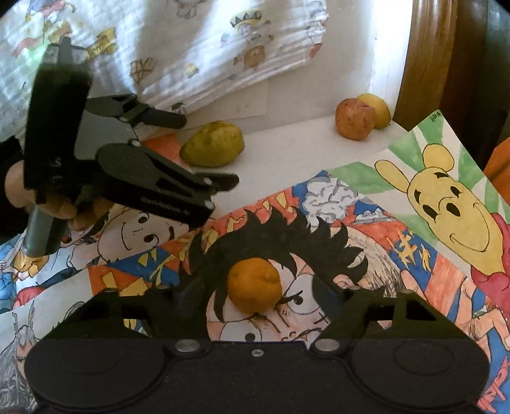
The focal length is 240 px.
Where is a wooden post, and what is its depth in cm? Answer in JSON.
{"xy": [427, 53], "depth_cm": 22.4}
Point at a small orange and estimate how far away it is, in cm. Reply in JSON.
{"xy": [255, 285], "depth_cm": 14.7}
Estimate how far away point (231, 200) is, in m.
0.236
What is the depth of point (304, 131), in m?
0.331
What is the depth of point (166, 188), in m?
0.147
